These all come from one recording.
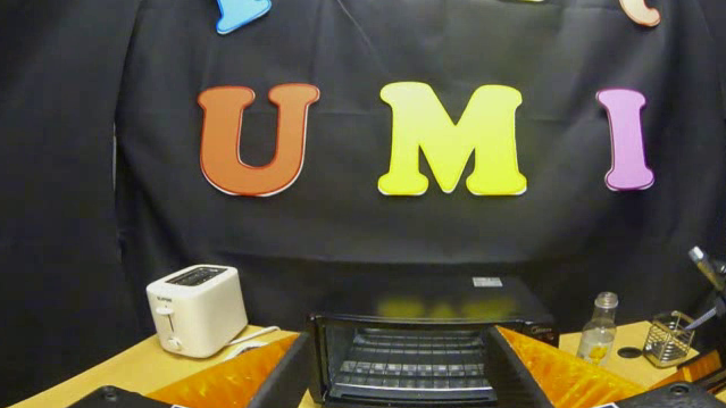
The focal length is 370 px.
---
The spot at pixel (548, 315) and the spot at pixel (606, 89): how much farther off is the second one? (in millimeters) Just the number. 281
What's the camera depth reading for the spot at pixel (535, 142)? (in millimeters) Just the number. 717
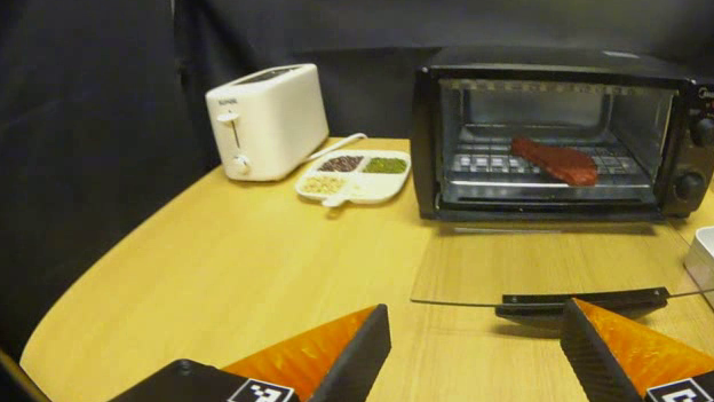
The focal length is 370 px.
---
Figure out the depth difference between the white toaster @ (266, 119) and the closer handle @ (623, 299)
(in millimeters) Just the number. 295
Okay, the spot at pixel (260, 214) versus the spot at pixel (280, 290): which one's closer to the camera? spot at pixel (280, 290)
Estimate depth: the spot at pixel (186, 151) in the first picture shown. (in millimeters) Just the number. 799
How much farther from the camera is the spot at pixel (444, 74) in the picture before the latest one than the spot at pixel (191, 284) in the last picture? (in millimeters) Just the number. 379
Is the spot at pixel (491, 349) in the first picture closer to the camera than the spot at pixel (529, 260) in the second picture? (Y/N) Y.
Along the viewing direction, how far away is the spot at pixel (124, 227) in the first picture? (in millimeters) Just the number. 793
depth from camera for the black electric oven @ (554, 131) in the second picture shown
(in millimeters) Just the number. 490
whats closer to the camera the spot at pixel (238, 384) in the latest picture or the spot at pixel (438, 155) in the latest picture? spot at pixel (238, 384) in the latest picture
